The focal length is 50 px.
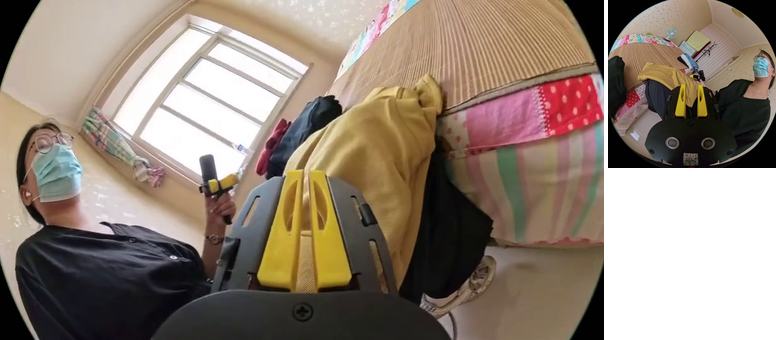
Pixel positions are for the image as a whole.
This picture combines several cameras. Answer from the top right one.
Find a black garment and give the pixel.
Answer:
(614, 78)

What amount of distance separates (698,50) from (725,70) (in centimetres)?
168.6

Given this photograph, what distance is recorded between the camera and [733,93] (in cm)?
24.4

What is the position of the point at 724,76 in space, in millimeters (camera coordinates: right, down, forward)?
(970, -244, 1295)

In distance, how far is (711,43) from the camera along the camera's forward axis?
6.781 feet

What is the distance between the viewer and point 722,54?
2190 mm

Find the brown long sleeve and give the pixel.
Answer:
(665, 75)

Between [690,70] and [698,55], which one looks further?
[698,55]

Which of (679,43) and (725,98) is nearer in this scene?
(725,98)

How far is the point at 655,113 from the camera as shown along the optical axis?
0.657 m

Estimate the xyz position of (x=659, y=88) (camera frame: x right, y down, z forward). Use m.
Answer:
(-0.180, 0.023, 0.246)

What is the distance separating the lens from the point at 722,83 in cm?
110.2

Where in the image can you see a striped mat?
(643, 52)

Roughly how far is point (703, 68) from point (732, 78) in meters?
2.144

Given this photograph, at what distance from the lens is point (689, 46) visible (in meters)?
2.123

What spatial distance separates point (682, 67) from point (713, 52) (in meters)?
2.485

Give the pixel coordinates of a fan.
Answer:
(671, 33)

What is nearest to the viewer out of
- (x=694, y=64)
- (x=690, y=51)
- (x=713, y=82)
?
(x=694, y=64)

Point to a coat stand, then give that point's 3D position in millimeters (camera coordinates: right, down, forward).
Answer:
(707, 51), at (797, -1760, 2284)

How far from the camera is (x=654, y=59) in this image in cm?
44.8

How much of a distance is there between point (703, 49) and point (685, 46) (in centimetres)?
101.1

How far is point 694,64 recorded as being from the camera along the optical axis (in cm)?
95.8
